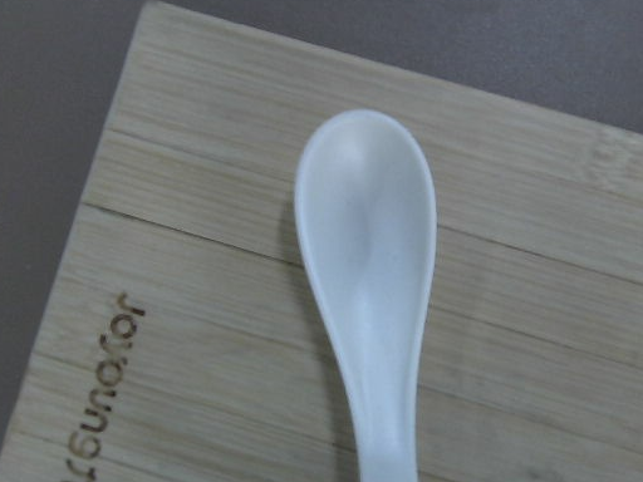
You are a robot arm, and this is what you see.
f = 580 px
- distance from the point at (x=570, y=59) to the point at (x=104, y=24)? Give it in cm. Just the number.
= 14.7
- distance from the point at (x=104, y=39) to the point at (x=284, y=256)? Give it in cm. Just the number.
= 9.3
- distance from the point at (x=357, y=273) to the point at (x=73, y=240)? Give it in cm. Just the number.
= 8.3
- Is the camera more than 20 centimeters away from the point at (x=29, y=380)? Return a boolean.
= False
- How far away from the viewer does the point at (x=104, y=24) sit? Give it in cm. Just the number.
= 18.9
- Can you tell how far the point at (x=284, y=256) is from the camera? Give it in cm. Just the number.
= 16.5
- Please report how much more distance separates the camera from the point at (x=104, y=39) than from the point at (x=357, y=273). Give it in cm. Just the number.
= 3.6
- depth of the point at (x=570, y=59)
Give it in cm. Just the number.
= 17.7
